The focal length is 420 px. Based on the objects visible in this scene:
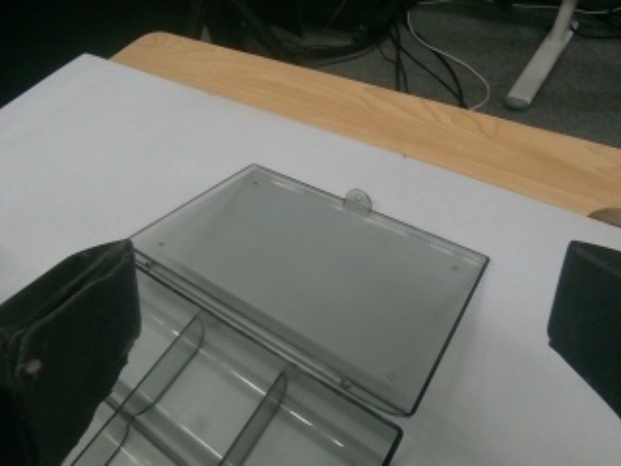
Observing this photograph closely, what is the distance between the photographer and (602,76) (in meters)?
1.324

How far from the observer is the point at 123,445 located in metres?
0.213

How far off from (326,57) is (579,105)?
32.81 inches

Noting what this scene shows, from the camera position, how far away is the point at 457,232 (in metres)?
0.274

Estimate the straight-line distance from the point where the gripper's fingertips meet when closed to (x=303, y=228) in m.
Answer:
0.177

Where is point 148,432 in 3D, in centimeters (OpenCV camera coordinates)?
(-8.4, 10.3, 21.4)

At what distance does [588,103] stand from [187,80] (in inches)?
50.01

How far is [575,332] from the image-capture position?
0.081 meters

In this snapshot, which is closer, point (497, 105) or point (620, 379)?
point (620, 379)

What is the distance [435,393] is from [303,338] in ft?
0.246

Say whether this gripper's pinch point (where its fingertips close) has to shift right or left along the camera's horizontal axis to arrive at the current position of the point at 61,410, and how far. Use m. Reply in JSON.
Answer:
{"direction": "left", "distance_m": 0.041}

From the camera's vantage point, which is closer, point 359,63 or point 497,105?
point 497,105

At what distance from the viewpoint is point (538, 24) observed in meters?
1.532

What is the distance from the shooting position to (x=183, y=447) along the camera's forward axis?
209 millimetres

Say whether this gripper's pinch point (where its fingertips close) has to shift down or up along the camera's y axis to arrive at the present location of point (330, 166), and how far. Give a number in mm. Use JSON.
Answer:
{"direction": "up", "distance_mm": 58}

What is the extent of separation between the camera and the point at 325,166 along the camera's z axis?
0.323 metres

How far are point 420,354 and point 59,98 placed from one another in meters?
0.425

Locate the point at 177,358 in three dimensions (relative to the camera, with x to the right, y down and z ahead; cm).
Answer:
(-7.6, 7.1, 23.8)

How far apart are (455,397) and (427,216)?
118 millimetres

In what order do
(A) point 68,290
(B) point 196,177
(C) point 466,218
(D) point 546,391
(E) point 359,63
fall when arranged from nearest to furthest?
(A) point 68,290 < (D) point 546,391 < (C) point 466,218 < (B) point 196,177 < (E) point 359,63

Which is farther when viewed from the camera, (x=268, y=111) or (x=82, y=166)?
(x=268, y=111)

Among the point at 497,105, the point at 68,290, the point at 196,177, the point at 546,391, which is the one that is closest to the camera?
the point at 68,290

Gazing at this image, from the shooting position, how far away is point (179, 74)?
46.1 cm

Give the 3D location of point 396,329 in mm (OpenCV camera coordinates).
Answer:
(48, 54, 238)

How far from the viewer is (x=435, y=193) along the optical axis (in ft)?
0.969

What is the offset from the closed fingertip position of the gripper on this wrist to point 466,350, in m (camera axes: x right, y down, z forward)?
(0.077, 0.056, 0.115)

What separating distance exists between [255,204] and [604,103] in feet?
4.459
